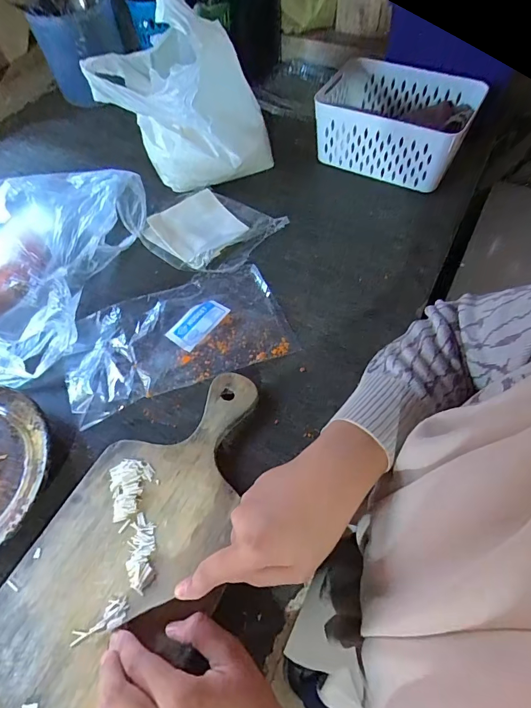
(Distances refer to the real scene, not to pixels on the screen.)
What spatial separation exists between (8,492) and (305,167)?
59.8 cm

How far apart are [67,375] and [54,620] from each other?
0.748 ft

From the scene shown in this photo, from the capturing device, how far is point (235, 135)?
0.57 m

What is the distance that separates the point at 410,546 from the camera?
26.1 centimetres

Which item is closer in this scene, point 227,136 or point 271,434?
point 271,434

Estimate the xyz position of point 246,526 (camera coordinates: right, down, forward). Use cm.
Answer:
(-1.3, 11.8, 27.4)

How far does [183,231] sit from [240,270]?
0.346 ft

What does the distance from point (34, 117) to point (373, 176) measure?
1.933ft

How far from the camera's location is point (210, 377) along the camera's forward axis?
1.415 feet

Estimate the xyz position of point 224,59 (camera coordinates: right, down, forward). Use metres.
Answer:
(-0.051, -0.367, 0.499)

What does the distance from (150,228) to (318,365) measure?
31.0 centimetres

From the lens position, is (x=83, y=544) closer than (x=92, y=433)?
Yes

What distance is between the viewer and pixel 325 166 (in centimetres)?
63.7

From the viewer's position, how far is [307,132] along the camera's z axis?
25.39 inches

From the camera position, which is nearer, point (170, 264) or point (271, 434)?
point (271, 434)

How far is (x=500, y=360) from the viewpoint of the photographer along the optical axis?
31.5 centimetres

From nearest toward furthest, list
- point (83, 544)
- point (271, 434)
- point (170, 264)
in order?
1. point (83, 544)
2. point (271, 434)
3. point (170, 264)

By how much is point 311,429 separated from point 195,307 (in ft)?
0.66

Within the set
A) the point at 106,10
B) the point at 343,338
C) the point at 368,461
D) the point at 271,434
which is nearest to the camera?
the point at 368,461

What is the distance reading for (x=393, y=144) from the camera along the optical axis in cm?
55.2

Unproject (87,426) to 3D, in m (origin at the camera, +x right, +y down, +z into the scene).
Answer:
(-0.180, 0.073, 0.403)

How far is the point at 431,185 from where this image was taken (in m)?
0.58

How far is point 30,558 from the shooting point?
0.33m
